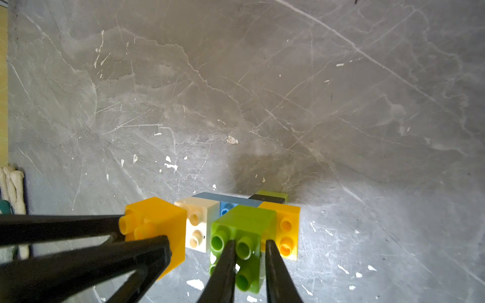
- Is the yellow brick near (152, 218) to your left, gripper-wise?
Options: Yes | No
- Yes
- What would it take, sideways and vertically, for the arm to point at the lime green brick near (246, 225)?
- 2 mm left, then 14 mm up
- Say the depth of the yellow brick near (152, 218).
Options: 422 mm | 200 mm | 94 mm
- 94 mm
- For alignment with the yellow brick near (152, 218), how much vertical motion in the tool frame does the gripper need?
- 15 mm up
